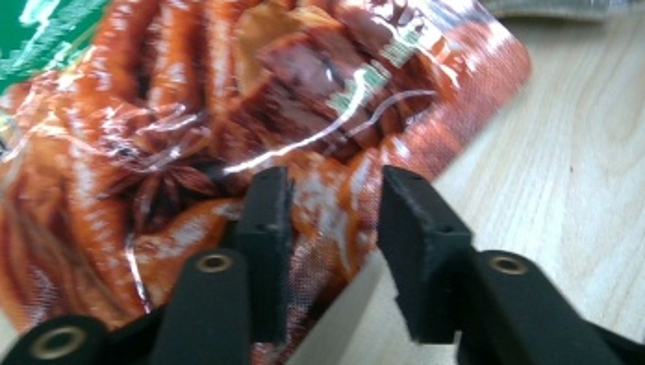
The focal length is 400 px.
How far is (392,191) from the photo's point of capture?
0.280ft

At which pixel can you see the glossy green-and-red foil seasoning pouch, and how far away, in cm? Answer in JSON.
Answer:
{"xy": [214, 110], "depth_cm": 9.1}

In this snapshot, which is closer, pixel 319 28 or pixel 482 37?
pixel 319 28

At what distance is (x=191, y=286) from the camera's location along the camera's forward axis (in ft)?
0.199

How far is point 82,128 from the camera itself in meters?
0.089

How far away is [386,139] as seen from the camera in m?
0.095

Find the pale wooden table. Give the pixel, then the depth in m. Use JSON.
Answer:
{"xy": [592, 175], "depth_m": 0.127}

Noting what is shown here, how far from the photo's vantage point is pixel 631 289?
0.115 meters

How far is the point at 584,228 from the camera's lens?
0.121 m

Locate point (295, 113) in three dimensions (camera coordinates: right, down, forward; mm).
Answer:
(-6, -16, 92)

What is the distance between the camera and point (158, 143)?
89mm

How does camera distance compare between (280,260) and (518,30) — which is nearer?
(280,260)

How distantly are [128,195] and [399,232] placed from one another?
0.059m

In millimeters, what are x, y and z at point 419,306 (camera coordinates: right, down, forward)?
(17, 22, 73)

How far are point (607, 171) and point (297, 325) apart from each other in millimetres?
105

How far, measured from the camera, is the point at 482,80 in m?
0.124

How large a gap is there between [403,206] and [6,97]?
10.3cm

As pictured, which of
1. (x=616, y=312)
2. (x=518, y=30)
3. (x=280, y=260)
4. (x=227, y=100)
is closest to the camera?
(x=280, y=260)

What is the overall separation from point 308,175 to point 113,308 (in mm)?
51
